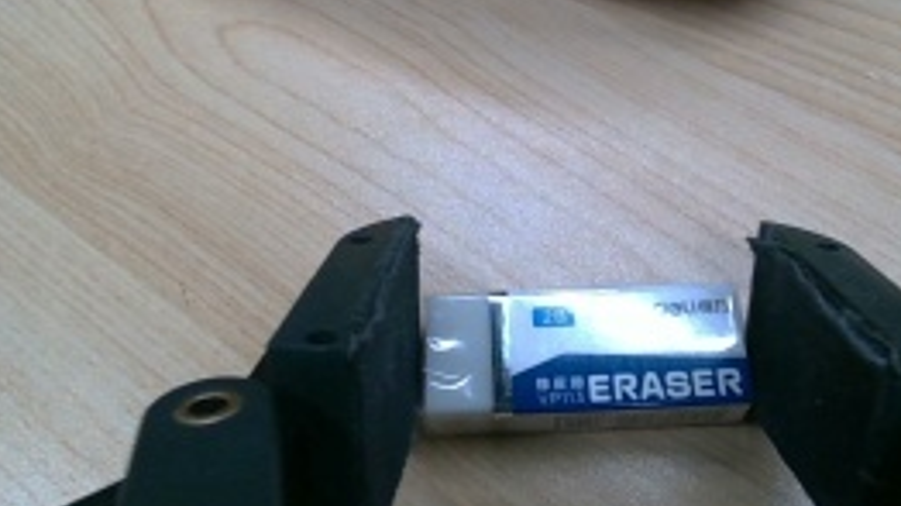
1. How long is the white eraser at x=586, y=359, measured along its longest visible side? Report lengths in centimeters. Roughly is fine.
4 cm
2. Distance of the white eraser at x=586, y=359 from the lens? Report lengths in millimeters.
89 mm
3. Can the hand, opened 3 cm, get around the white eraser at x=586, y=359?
yes
